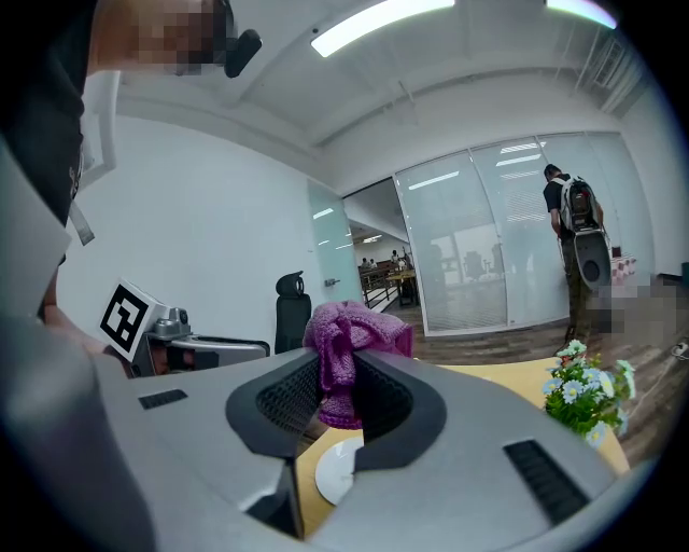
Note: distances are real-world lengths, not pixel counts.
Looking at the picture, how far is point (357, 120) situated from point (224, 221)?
2.557m

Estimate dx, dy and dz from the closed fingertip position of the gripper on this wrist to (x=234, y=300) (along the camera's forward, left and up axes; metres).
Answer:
(0.980, 0.786, -0.169)

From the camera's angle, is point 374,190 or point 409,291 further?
point 409,291

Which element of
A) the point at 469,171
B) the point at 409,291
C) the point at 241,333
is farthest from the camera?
the point at 409,291

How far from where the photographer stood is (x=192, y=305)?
0.841 metres

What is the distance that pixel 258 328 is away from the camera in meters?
1.194

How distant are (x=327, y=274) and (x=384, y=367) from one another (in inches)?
74.17

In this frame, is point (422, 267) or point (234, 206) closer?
point (234, 206)

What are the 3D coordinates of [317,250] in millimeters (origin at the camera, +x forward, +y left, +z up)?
(1891, 272, 235)

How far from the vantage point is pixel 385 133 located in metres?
2.014

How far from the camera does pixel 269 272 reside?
53.98 inches

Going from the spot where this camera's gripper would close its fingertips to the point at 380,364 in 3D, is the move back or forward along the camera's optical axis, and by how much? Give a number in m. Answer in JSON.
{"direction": "back", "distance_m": 0.029}

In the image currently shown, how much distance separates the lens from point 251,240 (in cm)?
127.9

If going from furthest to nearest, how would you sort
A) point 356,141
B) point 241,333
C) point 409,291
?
point 409,291 → point 356,141 → point 241,333

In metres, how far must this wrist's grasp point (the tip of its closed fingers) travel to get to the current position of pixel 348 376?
0.025

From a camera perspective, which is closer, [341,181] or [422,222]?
[422,222]

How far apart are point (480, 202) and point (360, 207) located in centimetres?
190.0

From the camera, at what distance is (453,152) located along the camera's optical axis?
159.3cm

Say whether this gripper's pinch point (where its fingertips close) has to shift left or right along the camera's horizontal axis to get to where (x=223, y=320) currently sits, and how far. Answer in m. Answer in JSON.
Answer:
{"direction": "left", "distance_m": 0.825}

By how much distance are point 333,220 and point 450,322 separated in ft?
6.964

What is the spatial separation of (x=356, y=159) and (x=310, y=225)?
1472 millimetres

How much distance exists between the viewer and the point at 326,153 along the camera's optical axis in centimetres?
257.8

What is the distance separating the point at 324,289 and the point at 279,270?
60.3 cm

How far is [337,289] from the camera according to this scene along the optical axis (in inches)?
80.55

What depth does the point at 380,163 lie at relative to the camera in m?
2.142

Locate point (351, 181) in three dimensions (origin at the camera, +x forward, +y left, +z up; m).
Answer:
(2.429, -0.182, 1.429)

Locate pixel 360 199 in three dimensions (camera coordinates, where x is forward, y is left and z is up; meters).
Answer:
(2.656, -0.341, 1.211)
